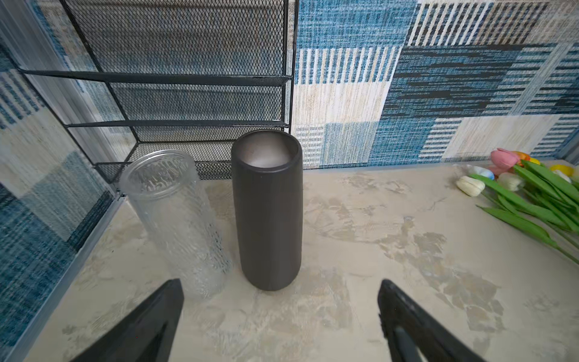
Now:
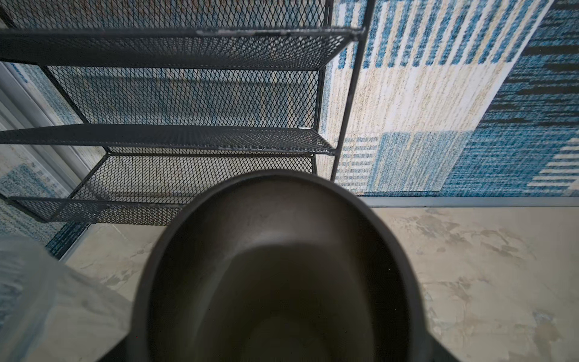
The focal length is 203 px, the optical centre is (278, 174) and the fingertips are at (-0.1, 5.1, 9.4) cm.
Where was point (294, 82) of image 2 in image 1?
[268, 92]
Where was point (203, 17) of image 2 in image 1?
[213, 53]
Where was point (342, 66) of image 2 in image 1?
[296, 83]
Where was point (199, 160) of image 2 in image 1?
[204, 144]
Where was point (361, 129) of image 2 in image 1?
[312, 121]
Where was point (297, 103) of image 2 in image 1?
[270, 105]
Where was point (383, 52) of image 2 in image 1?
[319, 75]
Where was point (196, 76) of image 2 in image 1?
[205, 88]
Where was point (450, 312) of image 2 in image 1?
[361, 221]
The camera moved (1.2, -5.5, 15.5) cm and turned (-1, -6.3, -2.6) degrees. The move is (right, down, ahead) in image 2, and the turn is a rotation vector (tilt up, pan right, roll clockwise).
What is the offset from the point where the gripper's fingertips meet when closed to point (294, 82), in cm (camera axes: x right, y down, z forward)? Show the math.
Same point in image 1: (268, 92)
Lens distortion: small
With the camera's turn undone = (268, 92) rotated by (1, 6.3, 2.6) degrees = (294, 88)
Shift in y = 88 - 82 = 6 px, too small to triangulate
Depth ≈ 25.0 cm
Right of the camera ≈ 2.0 cm
Down from the camera ≈ -10.7 cm
From the fingertips = (right, down, depth) - fingertips = (2.0, -10.7, 25.0) - (-0.1, 5.1, 9.4) = (2.1, -15.8, 15.6) cm
Between the fingers? no
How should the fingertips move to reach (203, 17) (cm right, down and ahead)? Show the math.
Same point in image 1: (213, 53)
Lens distortion: small
With the camera's turn undone = (213, 53) rotated by (1, 6.3, 2.6) degrees = (242, 49)
Shift in x = 242 - 203 = 39 px
Pixels from centre = 242 - 278 = -36 px
Depth = (focal length · move right - pixels from centre · move ahead) / shift = (203 · 1.2 - (-36) · 15.5) / 39 = (243.6 - (-558)) / 39 = 801.6 / 39 = 20.6 cm
Right of the camera ≈ -7.5 cm
Down from the camera ≈ -15.0 cm
From the fingertips = (right, down, depth) - fingertips = (-7.5, -15.0, 20.6) - (-0.1, 5.1, 9.4) = (-7.4, -20.1, 11.2) cm
Between the fingers? no
